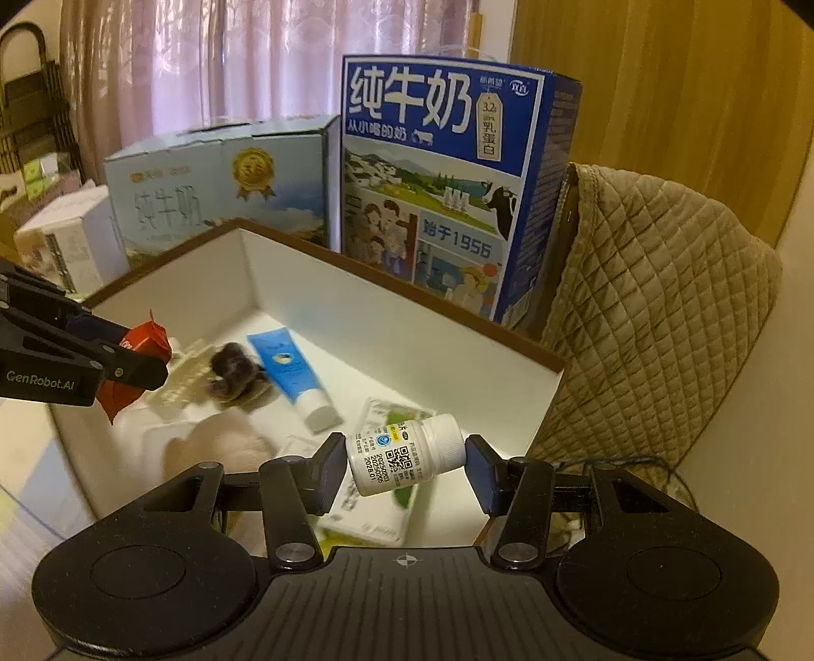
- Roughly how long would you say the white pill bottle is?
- The overall length of the white pill bottle works out to 4.2 centimetres.
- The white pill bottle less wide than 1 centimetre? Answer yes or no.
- No.
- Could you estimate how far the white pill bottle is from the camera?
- From the lens, the white pill bottle is about 13.2 centimetres away.
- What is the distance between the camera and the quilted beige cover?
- The picture puts the quilted beige cover at a depth of 42.0 centimetres.
